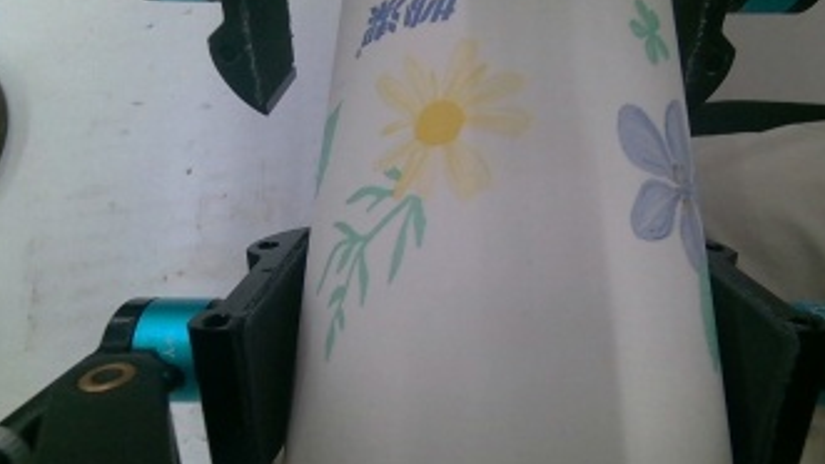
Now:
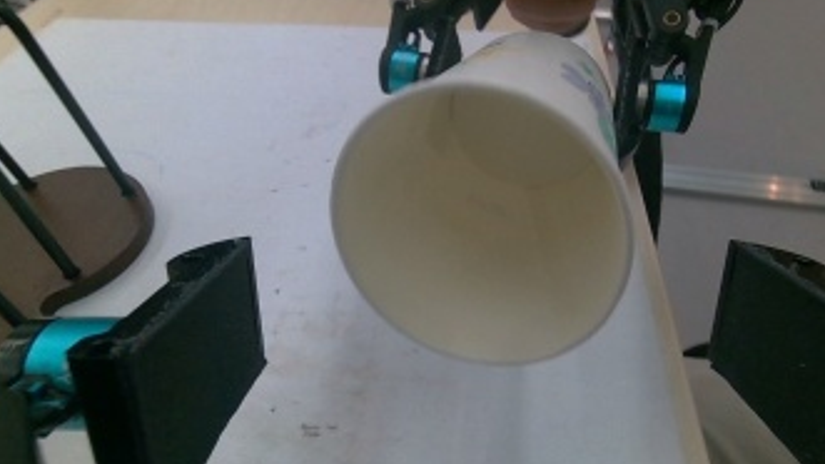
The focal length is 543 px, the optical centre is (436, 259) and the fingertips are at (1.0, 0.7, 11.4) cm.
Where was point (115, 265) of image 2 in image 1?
out of view
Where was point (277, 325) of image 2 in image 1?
[200, 216]
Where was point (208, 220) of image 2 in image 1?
[75, 86]
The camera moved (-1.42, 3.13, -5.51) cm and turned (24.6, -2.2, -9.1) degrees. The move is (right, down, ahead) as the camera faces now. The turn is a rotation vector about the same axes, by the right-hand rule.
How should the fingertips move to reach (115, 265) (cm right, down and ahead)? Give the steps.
In image 1: out of view, so can't triangulate
Depth by eye ≈ 29.5 cm
Right of the camera ≈ -17.6 cm
Down from the camera ≈ 0.3 cm
Offset = (right, down, depth) − fingertips = (-17.6, 0.3, 29.5) − (1.0, 0.7, 11.4) = (-18.6, -0.4, 18.1) cm
Is that point where the fingertips would close? no
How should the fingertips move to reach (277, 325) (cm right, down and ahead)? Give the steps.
In image 1: (200, 216)
Lens distortion: small
With the camera's turn undone = (200, 216) rotated by (-24.6, 2.2, 9.1) degrees = (206, 417)
Parallax in y = 417 − 325 = 92 px
Pixels from centre = 417 − 259 = 158 px
Depth = (focal length × move down − pixels from centre × move ahead) / parallax = (543 × 3.13 − 158 × (-5.51)) / 92 = (1699.59 − (-870.58)) / 92 = 2570.17 / 92 = 27.9 cm
Right of the camera = (x − centre x) × depth / focal length = (277 − 436) × 27.9 / 543 = -8.2 cm
Down from the camera = (y − centre y) × depth / focal length = (325 − 259) × 27.9 / 543 = 3.4 cm
Offset = (right, down, depth) − fingertips = (-8.2, 3.4, 27.9) − (1.0, 0.7, 11.4) = (-9.2, 2.7, 16.5) cm
Is that point where the fingertips would close? no
